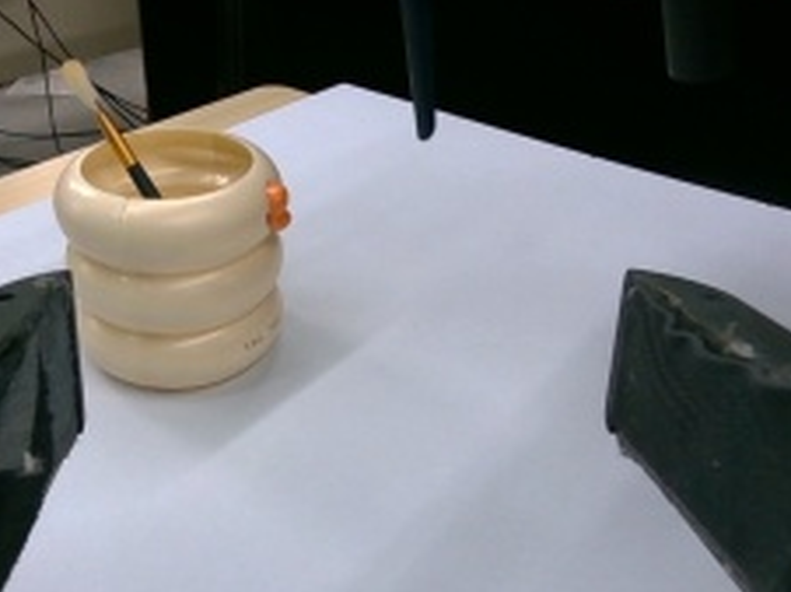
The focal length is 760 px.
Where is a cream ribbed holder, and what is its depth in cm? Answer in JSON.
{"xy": [176, 253], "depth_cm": 31.4}
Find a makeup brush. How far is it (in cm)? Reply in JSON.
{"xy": [71, 68], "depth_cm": 35.1}
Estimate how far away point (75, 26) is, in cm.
176.4
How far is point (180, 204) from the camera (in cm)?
31.1
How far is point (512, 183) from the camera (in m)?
0.554
